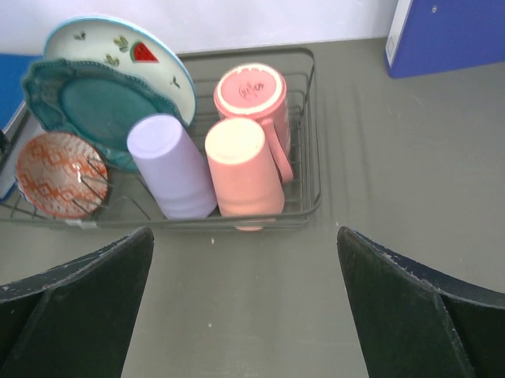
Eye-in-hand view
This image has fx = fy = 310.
Which edge of the image, left or right, is the gripper closer to than the cup is?
Right.
If the gripper pulled the cup sideways toward itself, which way would the cup slide, right or left, from the camera's view?
Right.
